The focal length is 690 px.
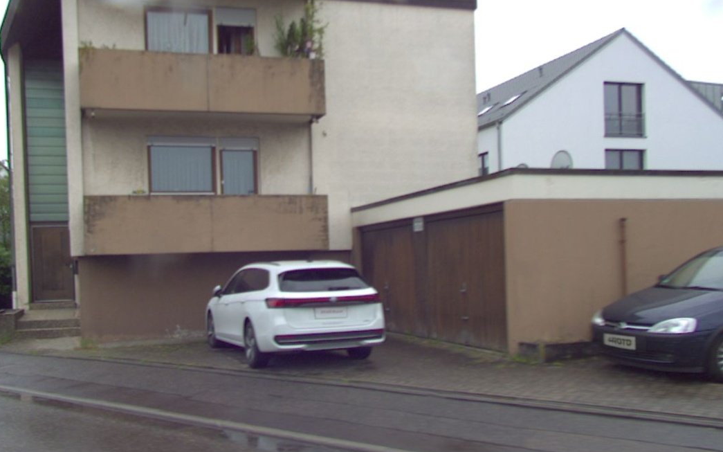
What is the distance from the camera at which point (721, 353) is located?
7705 mm

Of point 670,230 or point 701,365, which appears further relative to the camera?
point 670,230

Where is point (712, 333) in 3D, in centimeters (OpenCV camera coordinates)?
(359, 110, 770)

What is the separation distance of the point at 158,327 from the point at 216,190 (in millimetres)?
3031

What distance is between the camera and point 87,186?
1326cm

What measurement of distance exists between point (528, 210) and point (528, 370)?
2131mm

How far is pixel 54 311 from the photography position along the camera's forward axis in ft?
57.2

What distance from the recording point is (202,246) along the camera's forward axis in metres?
13.1

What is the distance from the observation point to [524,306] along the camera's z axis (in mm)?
9871

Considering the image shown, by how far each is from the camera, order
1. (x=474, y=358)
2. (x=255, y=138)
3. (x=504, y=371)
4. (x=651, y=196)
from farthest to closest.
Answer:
1. (x=255, y=138)
2. (x=651, y=196)
3. (x=474, y=358)
4. (x=504, y=371)

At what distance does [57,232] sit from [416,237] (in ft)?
36.0

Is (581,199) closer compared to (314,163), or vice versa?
(581,199)

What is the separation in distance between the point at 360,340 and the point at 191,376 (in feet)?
7.92

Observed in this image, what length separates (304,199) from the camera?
1393 centimetres

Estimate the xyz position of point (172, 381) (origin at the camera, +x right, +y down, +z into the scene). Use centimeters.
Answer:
(-260, 207, 916)

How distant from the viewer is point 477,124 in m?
16.7

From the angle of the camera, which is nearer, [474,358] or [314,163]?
[474,358]

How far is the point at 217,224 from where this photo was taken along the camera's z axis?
13221 mm

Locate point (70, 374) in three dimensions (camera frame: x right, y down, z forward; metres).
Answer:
(-4.51, 2.23, 10.10)

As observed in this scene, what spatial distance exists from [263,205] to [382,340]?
17.8ft

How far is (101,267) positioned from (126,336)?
56.9 inches

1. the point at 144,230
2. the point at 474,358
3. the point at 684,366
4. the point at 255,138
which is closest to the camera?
the point at 684,366

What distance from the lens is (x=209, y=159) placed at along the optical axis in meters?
14.8
